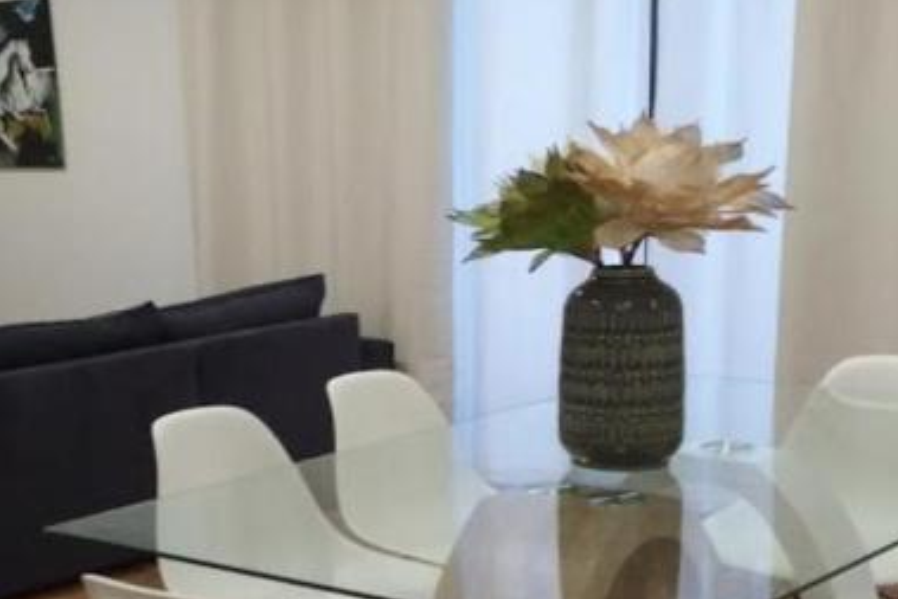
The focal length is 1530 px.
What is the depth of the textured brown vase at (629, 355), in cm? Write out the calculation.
Endpoints: (621, 264), (621, 471)
True span: about 36.1 cm
Apparent span = 471 - 264 = 207 px
Depth = focal length * true span / apparent span = 1530 * 36.1 / 207 = 266.8 cm
